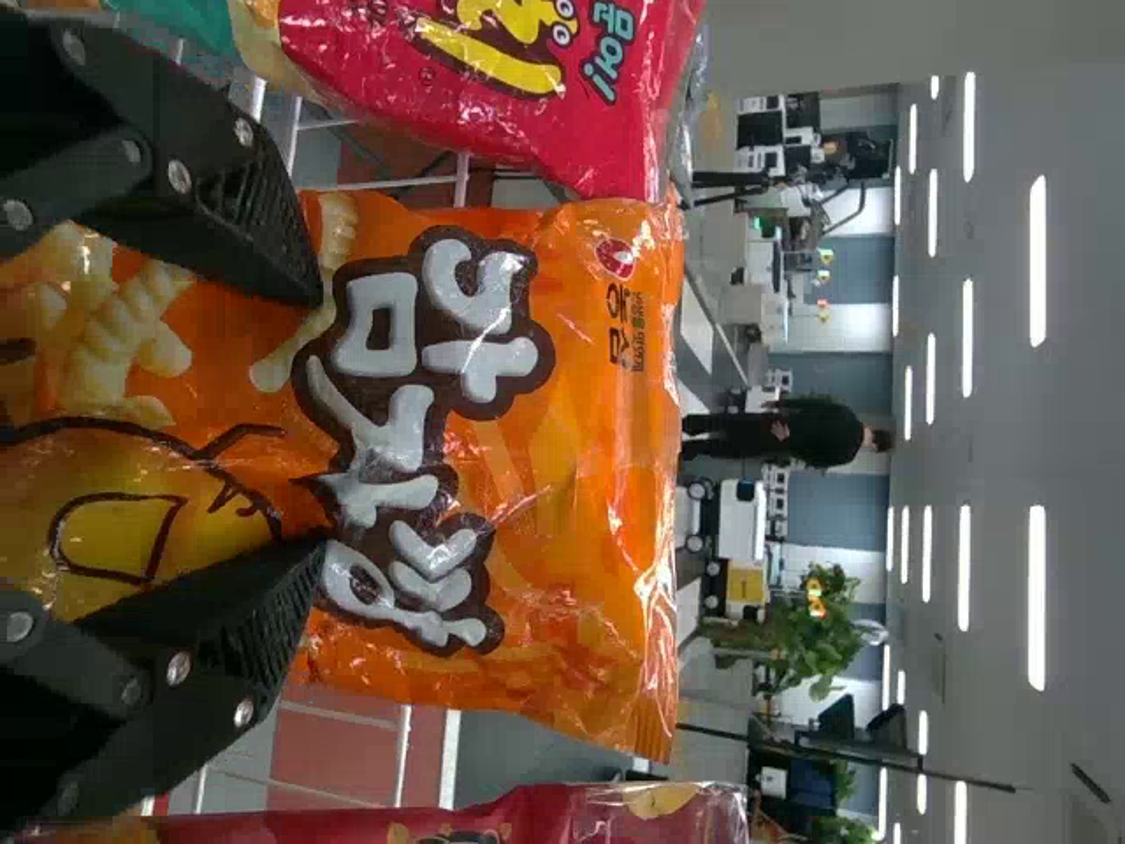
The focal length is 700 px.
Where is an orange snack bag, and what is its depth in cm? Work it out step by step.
Pixel: (466, 417)
Edges: (335, 684), (342, 193)
Size in the image = √((342 − 335)² + (684 − 193)²) = 491 px
True size ≈ 12.4 cm
Distance = focal length × true size ÷ size in the image = 700 × 12.4 ÷ 491 = 17.7 cm
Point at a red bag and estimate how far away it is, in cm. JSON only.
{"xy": [552, 87], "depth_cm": 21.3}
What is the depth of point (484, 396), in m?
0.16
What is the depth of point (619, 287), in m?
0.18
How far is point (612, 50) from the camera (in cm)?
22.1
